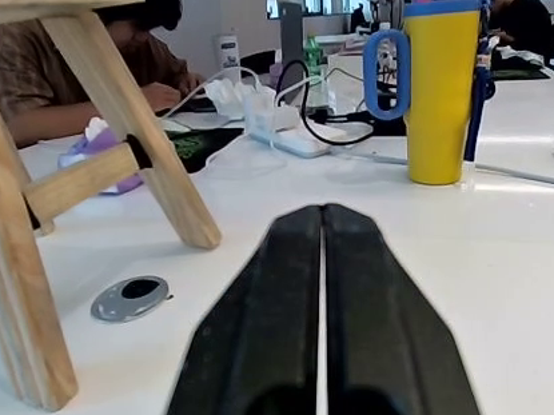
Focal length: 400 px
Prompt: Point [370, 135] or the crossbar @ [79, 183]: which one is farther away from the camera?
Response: point [370, 135]

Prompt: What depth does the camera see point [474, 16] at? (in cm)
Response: 40.3 cm

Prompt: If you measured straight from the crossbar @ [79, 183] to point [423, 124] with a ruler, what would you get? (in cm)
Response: 36.3 cm

